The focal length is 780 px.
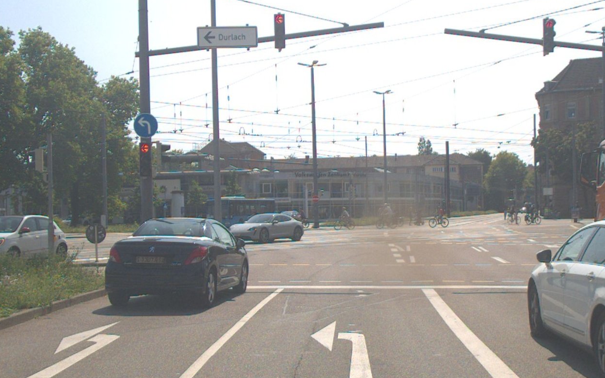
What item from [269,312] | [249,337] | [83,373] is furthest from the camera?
[269,312]

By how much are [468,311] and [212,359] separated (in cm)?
521

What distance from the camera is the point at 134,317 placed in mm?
11186

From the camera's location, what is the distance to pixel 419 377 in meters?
7.27

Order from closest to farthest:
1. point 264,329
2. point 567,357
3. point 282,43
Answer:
point 567,357
point 264,329
point 282,43

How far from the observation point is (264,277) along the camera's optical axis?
1852cm

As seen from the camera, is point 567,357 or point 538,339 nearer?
point 567,357

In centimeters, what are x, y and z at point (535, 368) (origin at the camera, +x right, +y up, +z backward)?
(231, -169, -765)

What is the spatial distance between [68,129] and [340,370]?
7473 centimetres

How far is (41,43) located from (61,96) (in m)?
7.36

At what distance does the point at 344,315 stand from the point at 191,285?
2432mm

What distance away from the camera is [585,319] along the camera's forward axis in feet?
25.2

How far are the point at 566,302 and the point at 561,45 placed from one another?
13.2 metres

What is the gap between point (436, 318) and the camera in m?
11.2

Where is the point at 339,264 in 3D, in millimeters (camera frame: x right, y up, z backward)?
(1103, -2173, -23355)

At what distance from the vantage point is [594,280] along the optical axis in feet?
24.7

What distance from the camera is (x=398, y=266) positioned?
22.4m

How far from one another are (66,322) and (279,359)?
4292 mm

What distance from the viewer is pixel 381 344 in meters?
9.04

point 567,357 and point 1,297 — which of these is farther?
point 1,297

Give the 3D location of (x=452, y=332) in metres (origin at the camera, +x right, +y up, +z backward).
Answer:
(1.96, -1.78, -10.07)

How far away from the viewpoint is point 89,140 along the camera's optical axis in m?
80.2
